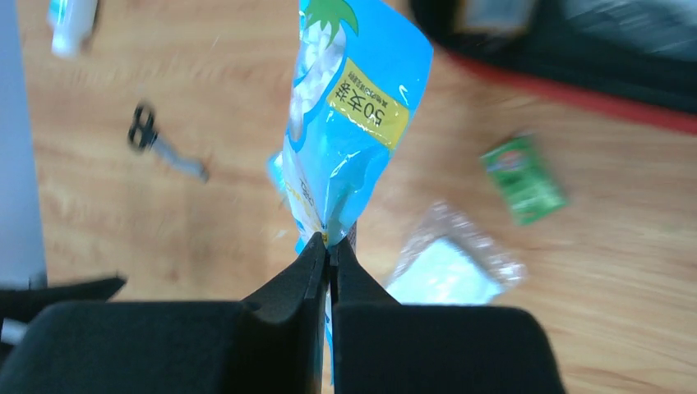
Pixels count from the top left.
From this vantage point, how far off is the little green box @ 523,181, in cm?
Roughly 25 cm.
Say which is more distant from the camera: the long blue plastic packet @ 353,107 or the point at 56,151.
The point at 56,151 is deeper.
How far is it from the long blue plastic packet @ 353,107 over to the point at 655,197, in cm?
About 23 cm apart.
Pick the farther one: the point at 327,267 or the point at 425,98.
The point at 425,98 is more distant.
